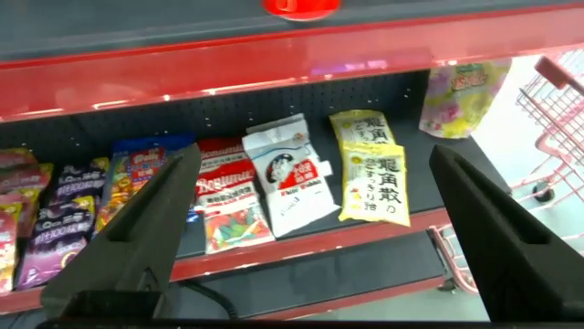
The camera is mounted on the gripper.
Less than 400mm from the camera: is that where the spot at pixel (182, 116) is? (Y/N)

N

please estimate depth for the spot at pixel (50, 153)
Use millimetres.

about 659mm

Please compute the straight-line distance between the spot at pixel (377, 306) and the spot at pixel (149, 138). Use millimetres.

about 811mm

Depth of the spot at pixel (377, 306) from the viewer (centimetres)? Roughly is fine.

about 94cm

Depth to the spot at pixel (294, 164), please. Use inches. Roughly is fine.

about 24in

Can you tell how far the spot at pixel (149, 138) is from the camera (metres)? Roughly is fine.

about 0.66m

